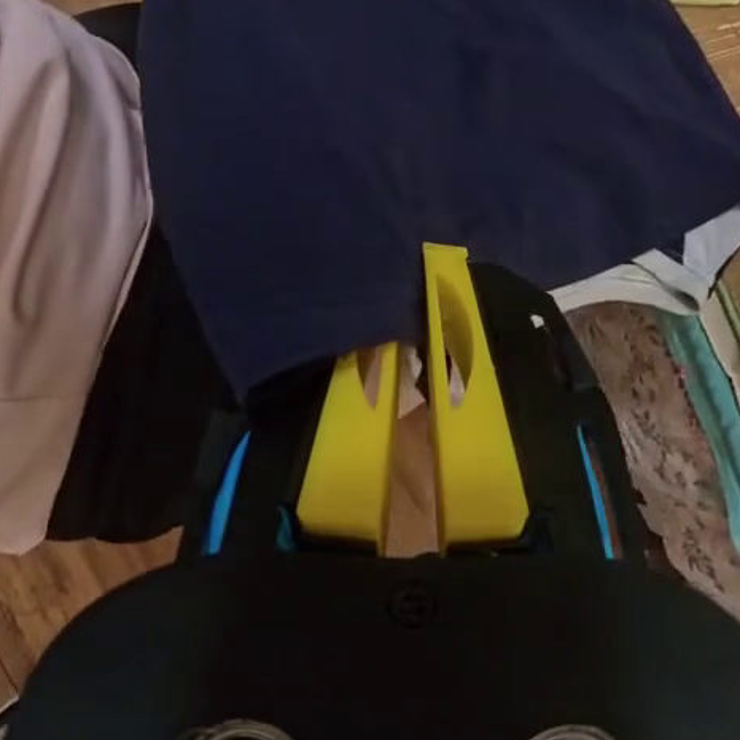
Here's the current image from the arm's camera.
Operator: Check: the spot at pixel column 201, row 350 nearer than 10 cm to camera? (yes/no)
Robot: no
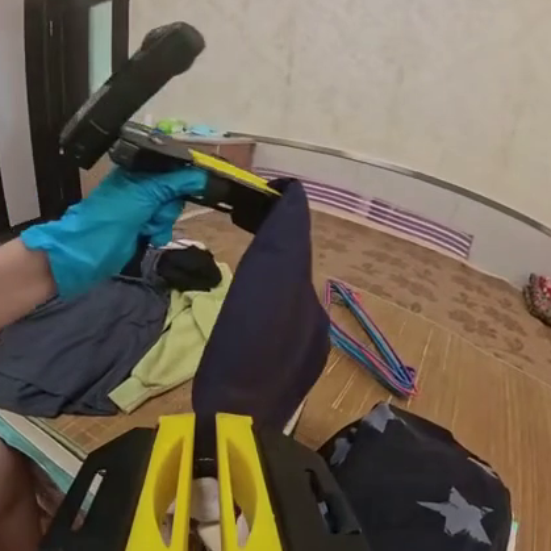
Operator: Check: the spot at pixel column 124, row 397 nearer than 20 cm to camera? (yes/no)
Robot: no
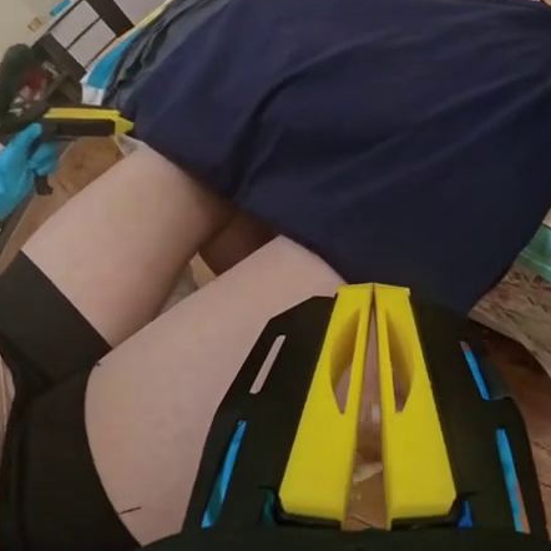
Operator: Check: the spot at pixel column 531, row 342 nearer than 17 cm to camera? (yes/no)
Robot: no
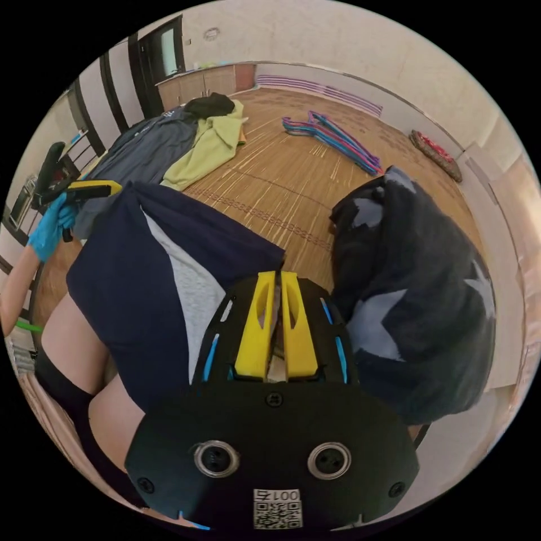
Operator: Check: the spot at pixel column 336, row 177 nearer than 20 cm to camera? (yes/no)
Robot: no
